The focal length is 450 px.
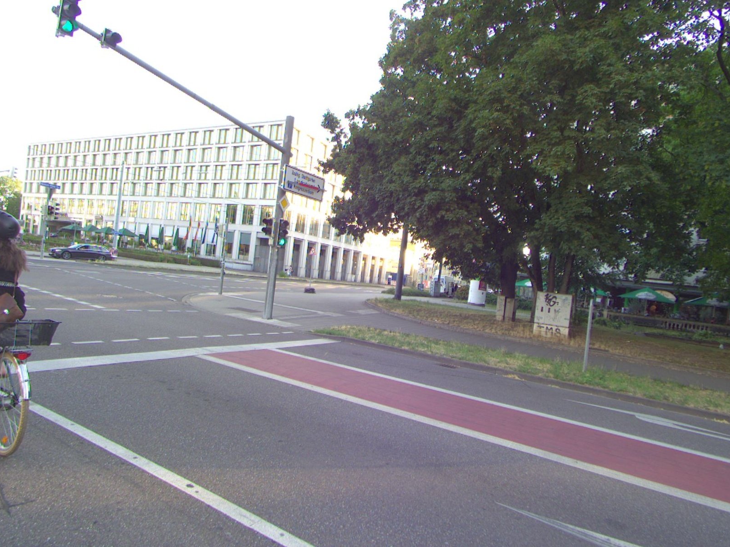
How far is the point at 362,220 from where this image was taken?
18.7 metres

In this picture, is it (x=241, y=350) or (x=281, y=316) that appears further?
(x=281, y=316)

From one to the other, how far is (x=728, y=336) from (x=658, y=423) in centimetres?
2698

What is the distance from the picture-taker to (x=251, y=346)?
9180 millimetres

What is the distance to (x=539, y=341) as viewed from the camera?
15206 mm

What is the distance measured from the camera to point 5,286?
10.5 ft

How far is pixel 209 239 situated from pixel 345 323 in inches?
2576

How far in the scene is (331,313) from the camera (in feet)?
58.8

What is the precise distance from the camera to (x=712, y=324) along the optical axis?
34.2 m

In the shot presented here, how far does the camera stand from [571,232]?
12763mm

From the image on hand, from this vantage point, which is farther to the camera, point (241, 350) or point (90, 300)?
point (90, 300)

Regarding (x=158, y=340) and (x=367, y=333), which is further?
(x=367, y=333)

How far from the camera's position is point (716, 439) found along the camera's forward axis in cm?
661

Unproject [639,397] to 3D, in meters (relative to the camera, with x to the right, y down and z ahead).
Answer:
(5.24, 2.29, 8.76)

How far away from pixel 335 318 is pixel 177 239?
216ft

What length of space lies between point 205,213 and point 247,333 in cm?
7026

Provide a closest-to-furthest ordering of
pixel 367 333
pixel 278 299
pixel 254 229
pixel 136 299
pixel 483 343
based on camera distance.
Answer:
pixel 367 333 < pixel 483 343 < pixel 136 299 < pixel 278 299 < pixel 254 229

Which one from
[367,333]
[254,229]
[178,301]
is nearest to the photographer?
[367,333]

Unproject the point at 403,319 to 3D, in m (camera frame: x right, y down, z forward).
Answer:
(1.56, 1.84, 18.59)

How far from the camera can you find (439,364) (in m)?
10.4

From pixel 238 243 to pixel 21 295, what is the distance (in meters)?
71.0

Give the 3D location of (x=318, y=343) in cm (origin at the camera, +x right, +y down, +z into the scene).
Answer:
(-115, 167, 1098)

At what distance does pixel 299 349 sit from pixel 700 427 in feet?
23.8
